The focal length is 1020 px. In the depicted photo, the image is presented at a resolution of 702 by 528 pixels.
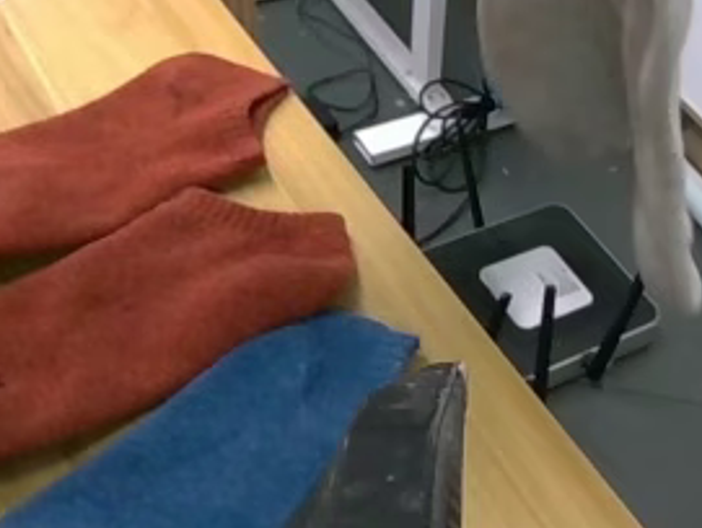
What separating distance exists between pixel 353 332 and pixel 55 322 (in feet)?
0.370

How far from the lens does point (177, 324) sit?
0.405m

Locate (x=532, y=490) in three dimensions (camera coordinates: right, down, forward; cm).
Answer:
(6.6, 8.2, 35.8)

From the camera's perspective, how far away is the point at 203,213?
44.8 centimetres

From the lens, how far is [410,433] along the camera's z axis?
0.267 ft

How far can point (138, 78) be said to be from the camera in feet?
1.734

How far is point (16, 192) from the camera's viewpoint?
1.479 feet

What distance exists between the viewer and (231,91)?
0.518 meters

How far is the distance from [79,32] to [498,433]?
0.334 meters

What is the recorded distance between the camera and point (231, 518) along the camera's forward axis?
34.3 centimetres

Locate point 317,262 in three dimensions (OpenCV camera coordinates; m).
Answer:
(-0.012, 0.000, 0.421)

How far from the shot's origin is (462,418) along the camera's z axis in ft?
0.310

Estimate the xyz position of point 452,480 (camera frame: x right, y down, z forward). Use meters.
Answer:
(0.008, 0.018, 0.083)

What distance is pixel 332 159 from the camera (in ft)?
1.604

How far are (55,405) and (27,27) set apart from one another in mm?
275
